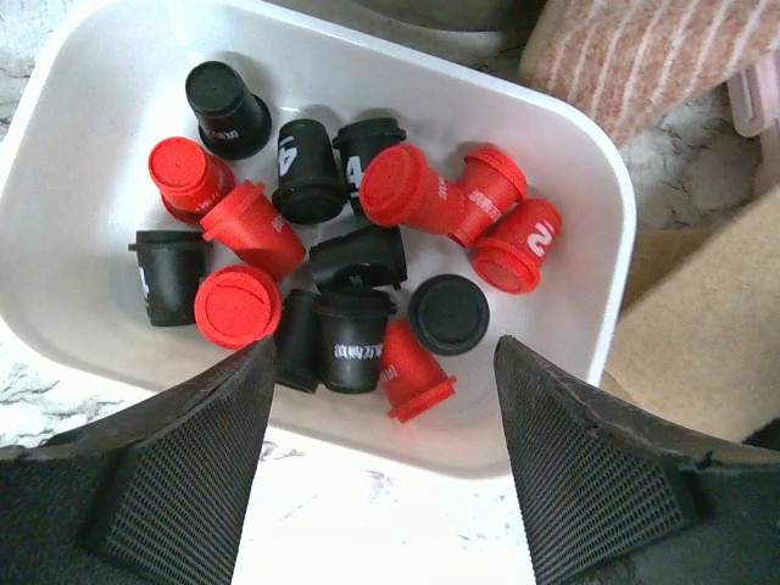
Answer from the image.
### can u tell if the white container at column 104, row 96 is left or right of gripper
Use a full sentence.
Relative to my fingers, the white container at column 104, row 96 is on my left.

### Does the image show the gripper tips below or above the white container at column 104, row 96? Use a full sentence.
In the image, the gripper tips are below the white container at column 104, row 96.

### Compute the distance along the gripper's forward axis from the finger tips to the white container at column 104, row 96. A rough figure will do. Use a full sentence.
Ignoring sideways offset, the white container at column 104, row 96 is ahead of the fingertips along the gripper's axis by 12 centimeters.

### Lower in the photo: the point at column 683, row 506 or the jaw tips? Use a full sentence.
In the photo, the point at column 683, row 506 appears lower than the jaw tips.

